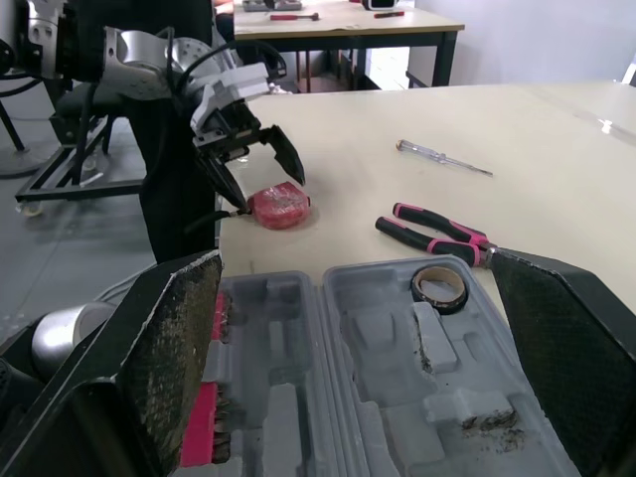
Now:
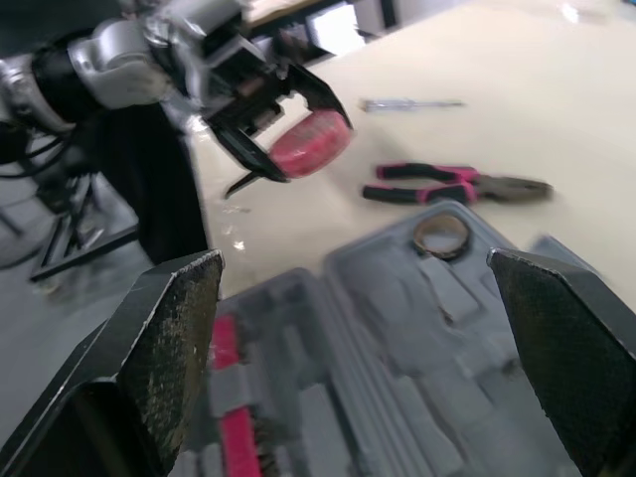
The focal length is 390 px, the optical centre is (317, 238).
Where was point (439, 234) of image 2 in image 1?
[438, 283]
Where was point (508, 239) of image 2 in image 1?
[498, 309]
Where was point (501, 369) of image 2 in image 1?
[461, 423]
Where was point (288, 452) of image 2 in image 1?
[244, 438]
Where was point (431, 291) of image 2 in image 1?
[417, 333]
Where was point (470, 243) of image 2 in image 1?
[464, 301]
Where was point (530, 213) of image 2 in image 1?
hidden
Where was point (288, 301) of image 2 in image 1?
[281, 299]
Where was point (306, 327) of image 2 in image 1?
[291, 328]
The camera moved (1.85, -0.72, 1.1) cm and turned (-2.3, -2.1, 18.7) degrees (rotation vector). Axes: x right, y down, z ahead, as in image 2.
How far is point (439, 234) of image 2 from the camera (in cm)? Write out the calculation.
Same point in image 1: (438, 283)
Lens distortion: small
Without the rotation = (438, 283) rotated by (2.3, 2.1, -18.7) degrees = (459, 224)
Shift in x = 459 − 439 = 20 px
Pixels from centre = 459 − 317 = 142 px
Depth = (focal length × move right − pixels from centre × move ahead) ÷ shift = (390 × 1.85 − 142 × 1.1) ÷ 20 = (721.5 − 156.2) ÷ 20 = 565.3 ÷ 20 = 28.3 cm
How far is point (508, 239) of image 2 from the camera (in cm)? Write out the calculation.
Same point in image 1: (498, 309)
Lens distortion: small
Without the rotation = (498, 309) rotated by (2.3, 2.1, -18.7) degrees = (526, 230)
Shift in x = 526 − 508 = 18 px
Pixels from centre = 526 − 317 = 209 px
Depth = (focal length × move right − pixels from centre × move ahead) ÷ shift = (390 × 1.85 − 209 × 1.1) ÷ 18 = (721.5 − 229.9) ÷ 18 = 491.6 ÷ 18 = 27.3 cm
